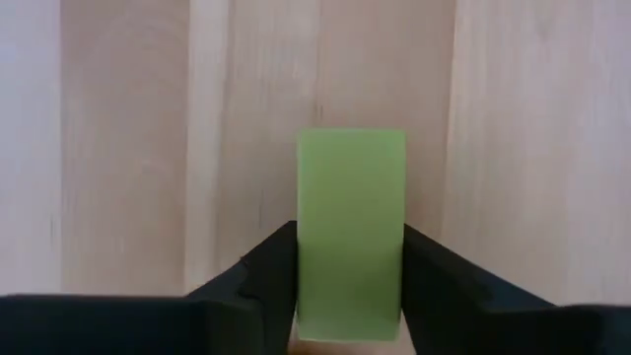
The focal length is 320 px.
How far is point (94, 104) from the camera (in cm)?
11.3
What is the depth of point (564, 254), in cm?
11.1
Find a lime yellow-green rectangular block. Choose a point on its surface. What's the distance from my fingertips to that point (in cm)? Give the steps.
Where the fingertips would meet: at (348, 236), depth ≈ 11.0 cm
Lime yellow-green rectangular block: at (351, 159), depth ≈ 8.8 cm
Forward = object depth - fingertip depth = 8.8 - 11.0 = -2.2 cm
Right of the fingertips ≈ -0.1 cm
Down from the fingertips ≈ -2.5 cm
Total distance = √(forward² + right² + down²) = √((-2.2)² + (-0.1)² + (-2.5)²) = 3.3 cm
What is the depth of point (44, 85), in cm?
11.3
